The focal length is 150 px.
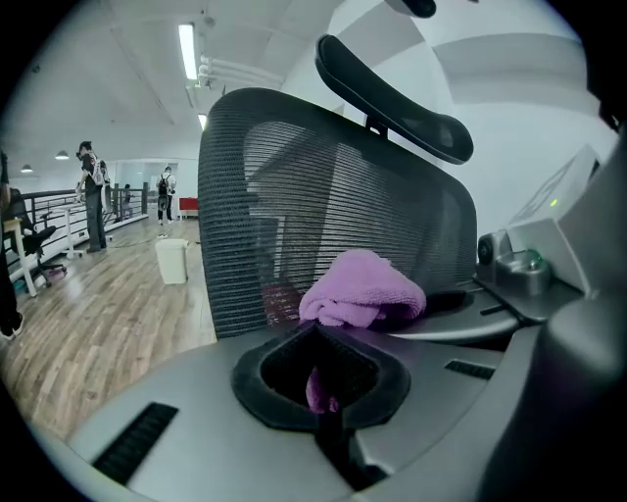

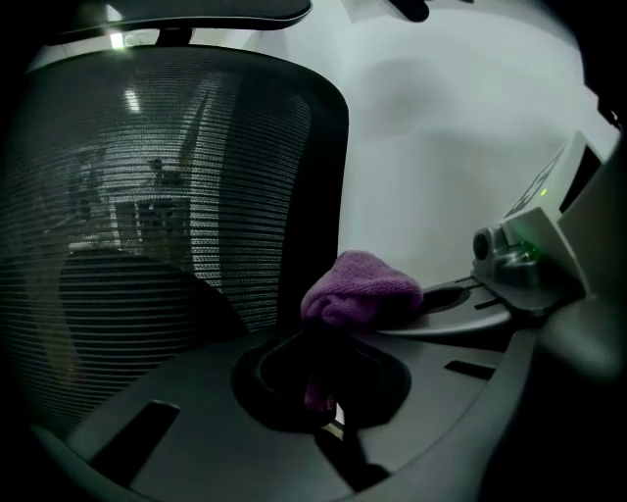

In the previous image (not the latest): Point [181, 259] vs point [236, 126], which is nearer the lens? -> Point [236, 126]
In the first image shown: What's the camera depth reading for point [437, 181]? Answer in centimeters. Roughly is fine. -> Around 24 centimetres
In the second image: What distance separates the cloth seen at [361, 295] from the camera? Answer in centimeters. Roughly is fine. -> Around 10 centimetres
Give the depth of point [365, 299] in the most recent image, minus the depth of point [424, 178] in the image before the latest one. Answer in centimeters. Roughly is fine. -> -13 centimetres
